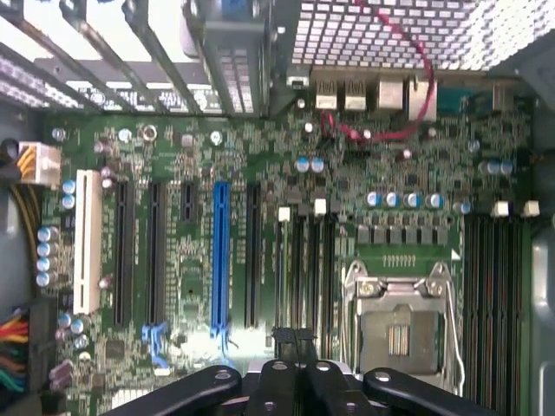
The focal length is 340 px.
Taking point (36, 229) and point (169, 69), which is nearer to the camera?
point (169, 69)

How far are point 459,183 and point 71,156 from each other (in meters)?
0.25

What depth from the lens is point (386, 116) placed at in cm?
21.4

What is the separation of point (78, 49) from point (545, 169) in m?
0.27

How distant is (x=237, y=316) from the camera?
0.22m

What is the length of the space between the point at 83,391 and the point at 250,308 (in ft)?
0.39

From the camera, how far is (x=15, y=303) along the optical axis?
20.1cm

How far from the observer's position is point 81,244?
20.2 cm

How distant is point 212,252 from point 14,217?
0.12 metres

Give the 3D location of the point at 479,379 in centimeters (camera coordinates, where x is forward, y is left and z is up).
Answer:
(22.1, -13.3, -11.0)

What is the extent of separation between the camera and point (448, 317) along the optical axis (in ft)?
0.73

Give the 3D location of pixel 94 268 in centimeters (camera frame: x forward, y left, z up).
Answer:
(20.7, 11.2, -3.4)

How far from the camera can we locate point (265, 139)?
0.22 m

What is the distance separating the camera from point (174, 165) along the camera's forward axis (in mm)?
219

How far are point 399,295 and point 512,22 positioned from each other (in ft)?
0.50

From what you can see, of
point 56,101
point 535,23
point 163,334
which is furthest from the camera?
point 163,334

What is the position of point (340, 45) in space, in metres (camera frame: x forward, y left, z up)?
(0.165, -0.031, 0.081)

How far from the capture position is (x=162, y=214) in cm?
21.7

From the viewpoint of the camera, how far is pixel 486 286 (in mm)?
222

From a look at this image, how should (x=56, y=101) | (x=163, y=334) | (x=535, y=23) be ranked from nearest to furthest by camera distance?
(x=535, y=23) → (x=56, y=101) → (x=163, y=334)

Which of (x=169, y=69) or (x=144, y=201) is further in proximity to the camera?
(x=144, y=201)

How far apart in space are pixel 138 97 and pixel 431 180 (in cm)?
18.8

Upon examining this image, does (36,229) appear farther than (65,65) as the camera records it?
Yes
